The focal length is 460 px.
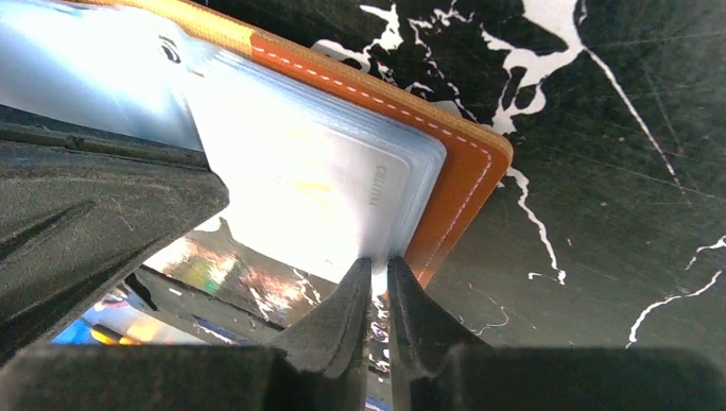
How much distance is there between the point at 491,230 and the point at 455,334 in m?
0.04

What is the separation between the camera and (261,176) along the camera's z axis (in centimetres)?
13.0

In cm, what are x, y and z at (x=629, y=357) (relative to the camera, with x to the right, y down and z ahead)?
(1.9, 1.1, 3.2)

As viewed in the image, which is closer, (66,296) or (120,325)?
(66,296)

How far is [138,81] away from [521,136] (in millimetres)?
93

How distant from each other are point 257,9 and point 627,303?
118 mm

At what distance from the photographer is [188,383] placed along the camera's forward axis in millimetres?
33

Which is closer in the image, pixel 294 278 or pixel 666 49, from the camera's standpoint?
pixel 666 49

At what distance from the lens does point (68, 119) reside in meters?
0.13

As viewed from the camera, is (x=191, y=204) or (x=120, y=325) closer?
(x=191, y=204)

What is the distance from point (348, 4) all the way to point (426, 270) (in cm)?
8.4

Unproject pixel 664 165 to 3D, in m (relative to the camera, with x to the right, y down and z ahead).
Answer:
(0.057, -0.008, 0.084)

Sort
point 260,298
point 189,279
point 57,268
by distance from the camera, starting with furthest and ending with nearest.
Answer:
point 189,279 > point 260,298 > point 57,268

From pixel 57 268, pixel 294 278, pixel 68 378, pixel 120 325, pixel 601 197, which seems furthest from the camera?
pixel 120 325

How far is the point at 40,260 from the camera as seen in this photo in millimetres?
114

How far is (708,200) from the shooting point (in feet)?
0.28

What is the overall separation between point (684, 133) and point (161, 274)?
0.32m

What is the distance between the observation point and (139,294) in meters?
0.39

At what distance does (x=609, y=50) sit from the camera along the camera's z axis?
72mm

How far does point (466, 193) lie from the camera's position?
0.11m

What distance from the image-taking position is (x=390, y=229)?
0.13 m

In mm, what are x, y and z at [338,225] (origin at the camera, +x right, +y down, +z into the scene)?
(-7, 6, 136)

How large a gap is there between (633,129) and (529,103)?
0.062ft
